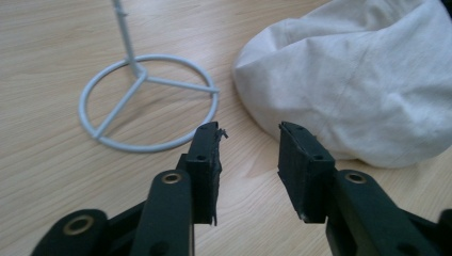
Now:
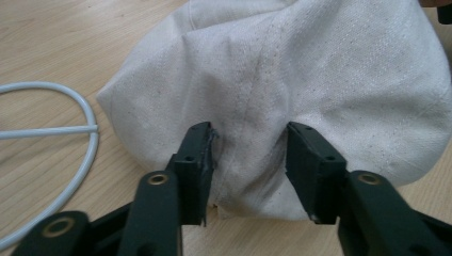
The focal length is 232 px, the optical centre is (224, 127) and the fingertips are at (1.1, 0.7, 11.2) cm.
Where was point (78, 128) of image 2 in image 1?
[206, 88]
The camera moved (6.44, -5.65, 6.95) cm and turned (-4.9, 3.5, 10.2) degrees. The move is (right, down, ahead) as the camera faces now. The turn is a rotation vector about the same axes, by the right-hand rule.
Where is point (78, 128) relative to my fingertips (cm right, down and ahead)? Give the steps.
Match in image 1: (206, 88)
Lens distortion: small
With the camera's turn undone = (206, 88) rotated by (4.9, -3.5, -10.2) degrees = (183, 72)
Disparity in x = 183 - 78 = 105 px
Pixels from centre = 183 - 224 = -41 px
Depth = (focal length × move right - pixels from centre × move ahead) / disparity = (232 × 6.44 - (-41) × 6.95) / 105 = (1494.08 - (-284.95)) / 105 = 1779.03 / 105 = 16.9 cm
Right of the camera ≈ -10.8 cm
Down from the camera ≈ 0.1 cm
From the fingertips = (right, down, depth) - fingertips = (-10.8, 0.1, 16.9) - (1.1, 0.7, 11.2) = (-11.9, -0.6, 5.7) cm
Between the fingers? no
